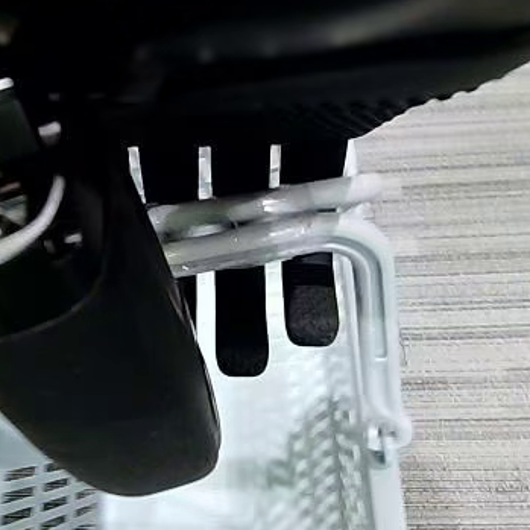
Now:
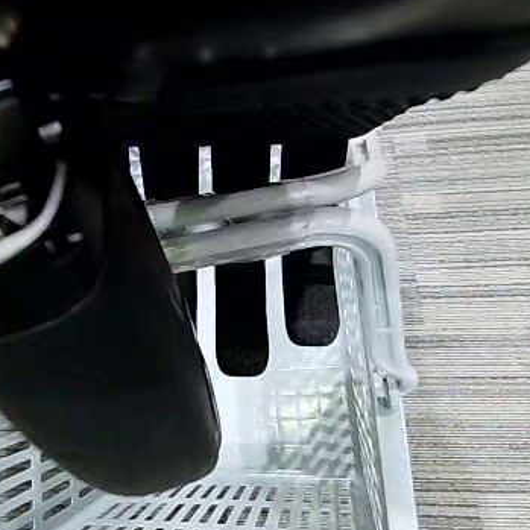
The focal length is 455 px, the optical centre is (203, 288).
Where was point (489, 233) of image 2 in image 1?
[465, 276]
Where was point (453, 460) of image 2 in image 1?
[442, 505]
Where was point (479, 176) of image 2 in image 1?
[452, 222]
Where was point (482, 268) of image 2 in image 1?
[460, 310]
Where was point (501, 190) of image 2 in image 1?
[474, 236]
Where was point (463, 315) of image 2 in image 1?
[445, 357]
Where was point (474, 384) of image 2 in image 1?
[459, 427]
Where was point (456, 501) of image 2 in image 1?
out of view
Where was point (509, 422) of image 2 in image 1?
[494, 465]
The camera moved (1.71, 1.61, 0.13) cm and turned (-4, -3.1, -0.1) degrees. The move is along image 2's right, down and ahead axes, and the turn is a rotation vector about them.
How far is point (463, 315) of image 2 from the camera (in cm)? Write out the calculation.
Same point in image 1: (445, 357)
Lens distortion: small
With the camera's turn undone = (445, 357) rotated by (4, 3.1, 0.1) degrees = (475, 327)
Parallax in x = 475 - 463 = 12 px
Pixels from centre = 475 - 203 = 272 px
Depth = (focal length * move right - pixels from centre * move ahead) / parallax = (455 * 1.71 - 272 * 0.13) / 12 = (778.05 - 35.36) / 12 = 742.69 / 12 = 61.9 cm
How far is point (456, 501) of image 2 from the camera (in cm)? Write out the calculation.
Same point in image 1: out of view, so can't triangulate
Depth by eye ≈ 53.9 cm
